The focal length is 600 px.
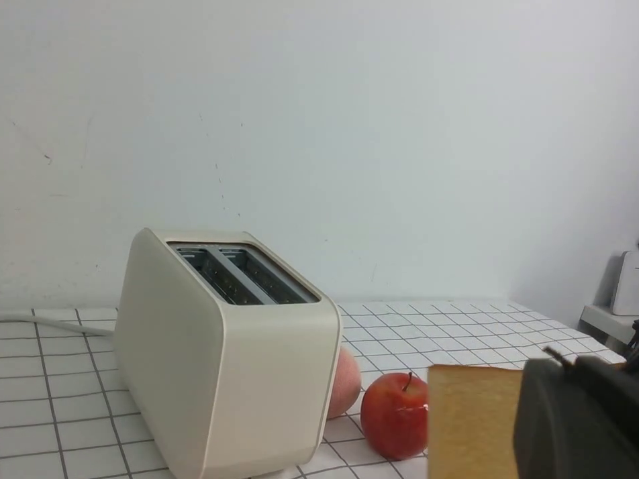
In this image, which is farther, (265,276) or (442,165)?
(442,165)

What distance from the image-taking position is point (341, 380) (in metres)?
0.612

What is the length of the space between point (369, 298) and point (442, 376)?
681 mm

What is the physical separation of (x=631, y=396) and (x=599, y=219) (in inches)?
49.13

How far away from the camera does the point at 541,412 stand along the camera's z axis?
100 millimetres

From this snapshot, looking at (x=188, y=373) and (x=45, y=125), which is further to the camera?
(x=45, y=125)

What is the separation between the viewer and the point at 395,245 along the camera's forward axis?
1008 mm

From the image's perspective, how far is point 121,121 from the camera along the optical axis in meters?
0.743

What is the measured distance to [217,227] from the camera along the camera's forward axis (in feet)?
2.779

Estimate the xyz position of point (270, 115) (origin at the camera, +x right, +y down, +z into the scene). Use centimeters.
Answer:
(-6.6, -16.9, 82.8)

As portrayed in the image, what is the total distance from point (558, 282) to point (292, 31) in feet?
2.566

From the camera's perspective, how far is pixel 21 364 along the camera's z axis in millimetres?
597

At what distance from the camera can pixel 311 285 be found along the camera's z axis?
52.9 cm

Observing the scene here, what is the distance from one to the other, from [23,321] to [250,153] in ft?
1.142

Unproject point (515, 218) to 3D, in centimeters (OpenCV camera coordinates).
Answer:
(36.4, -3.9, 112.2)

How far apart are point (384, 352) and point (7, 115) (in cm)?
55.0

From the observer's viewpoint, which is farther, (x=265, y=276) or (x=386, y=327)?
(x=386, y=327)

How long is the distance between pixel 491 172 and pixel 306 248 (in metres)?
0.367

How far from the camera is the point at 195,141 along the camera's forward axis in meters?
0.792

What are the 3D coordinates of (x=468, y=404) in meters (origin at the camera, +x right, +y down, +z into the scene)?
(0.082, 0.092, 0.334)

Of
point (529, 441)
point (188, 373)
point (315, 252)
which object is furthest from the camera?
point (315, 252)

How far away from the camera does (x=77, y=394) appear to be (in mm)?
573

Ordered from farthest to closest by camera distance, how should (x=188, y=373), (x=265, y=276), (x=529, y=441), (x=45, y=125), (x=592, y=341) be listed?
(x=592, y=341)
(x=45, y=125)
(x=265, y=276)
(x=188, y=373)
(x=529, y=441)
